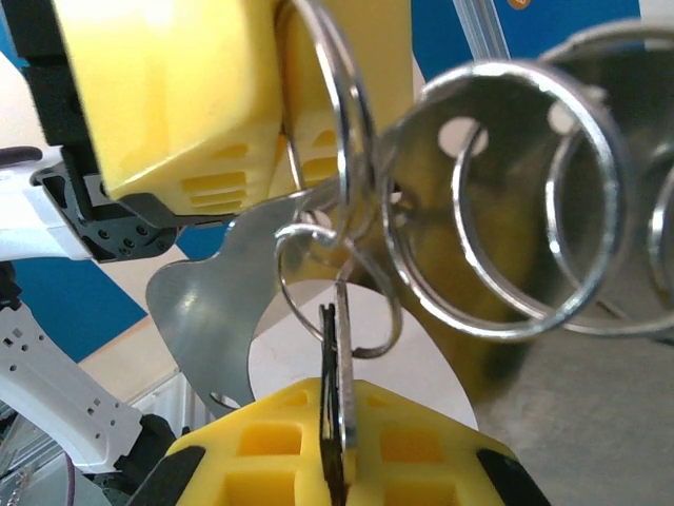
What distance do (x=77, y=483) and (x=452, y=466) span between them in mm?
801

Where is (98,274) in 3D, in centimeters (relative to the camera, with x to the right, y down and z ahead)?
(-39.7, 3.6, 69.1)

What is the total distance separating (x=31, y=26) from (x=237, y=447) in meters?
0.10

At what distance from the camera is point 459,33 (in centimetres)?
71.0

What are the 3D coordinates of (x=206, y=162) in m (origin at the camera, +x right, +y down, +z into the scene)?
(-0.015, -0.011, 0.049)

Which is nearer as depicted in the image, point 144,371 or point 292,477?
point 292,477

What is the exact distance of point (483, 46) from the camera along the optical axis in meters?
0.72

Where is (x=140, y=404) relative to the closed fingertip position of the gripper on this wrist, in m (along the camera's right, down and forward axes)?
(-0.363, 0.248, 0.670)

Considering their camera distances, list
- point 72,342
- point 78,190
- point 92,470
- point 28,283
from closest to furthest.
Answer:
1. point 78,190
2. point 92,470
3. point 28,283
4. point 72,342

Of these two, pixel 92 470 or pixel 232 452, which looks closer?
pixel 232 452

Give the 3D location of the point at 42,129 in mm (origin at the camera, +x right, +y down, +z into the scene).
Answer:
(-73, -31, 102)

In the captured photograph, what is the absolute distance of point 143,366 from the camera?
781mm

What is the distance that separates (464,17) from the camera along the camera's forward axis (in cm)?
69.4

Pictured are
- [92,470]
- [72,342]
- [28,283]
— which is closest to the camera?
[92,470]

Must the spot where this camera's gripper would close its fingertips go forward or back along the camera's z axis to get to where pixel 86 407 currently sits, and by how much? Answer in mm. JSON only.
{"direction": "forward", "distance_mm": 317}

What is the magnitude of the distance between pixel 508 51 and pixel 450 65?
0.326 ft

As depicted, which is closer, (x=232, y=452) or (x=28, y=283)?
(x=232, y=452)

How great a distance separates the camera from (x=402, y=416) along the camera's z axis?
0.07 meters

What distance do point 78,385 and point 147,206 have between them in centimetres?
43.5

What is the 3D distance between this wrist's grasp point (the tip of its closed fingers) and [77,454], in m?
0.45

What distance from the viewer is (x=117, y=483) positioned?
43.3 centimetres

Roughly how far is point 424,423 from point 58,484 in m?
0.88

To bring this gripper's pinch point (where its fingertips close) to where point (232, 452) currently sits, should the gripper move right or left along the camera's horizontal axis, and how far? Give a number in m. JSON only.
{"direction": "left", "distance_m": 0.017}

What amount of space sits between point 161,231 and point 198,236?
1.685 feet

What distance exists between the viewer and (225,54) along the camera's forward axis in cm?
4.0

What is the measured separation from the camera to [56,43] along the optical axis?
0.310ft

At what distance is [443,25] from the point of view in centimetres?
69.8
